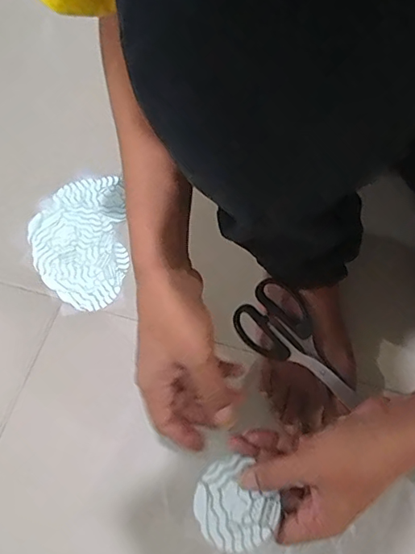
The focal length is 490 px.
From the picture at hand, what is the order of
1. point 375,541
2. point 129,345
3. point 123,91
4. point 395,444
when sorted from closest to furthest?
point 395,444 → point 123,91 → point 375,541 → point 129,345

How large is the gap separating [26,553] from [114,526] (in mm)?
82

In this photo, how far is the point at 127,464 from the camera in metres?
0.499

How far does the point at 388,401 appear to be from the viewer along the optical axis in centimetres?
36.5

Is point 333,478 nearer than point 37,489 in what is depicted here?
Yes

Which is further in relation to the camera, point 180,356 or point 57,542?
point 57,542

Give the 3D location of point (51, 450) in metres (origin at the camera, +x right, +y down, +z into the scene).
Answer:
(-0.154, 0.172, 0.506)

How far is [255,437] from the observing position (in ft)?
1.367

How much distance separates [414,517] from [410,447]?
18.4 cm

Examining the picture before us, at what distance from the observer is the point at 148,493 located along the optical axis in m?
0.492

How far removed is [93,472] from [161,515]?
7.9cm

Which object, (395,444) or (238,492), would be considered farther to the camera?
(238,492)

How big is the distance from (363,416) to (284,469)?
7.2cm

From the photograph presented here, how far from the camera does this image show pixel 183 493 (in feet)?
1.596

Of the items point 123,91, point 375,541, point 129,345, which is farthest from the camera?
point 129,345

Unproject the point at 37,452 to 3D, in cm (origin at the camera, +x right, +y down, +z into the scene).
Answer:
(-16.7, 17.3, 50.5)

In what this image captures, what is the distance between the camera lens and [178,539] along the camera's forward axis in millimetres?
476

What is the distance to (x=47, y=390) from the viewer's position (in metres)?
0.529

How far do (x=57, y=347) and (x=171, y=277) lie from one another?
0.222 metres

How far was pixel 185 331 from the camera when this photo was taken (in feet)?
1.252

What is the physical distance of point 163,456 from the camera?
49.8 cm

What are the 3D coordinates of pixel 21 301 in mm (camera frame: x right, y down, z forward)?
(-213, 27, 582)

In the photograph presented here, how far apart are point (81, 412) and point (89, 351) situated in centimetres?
6.5
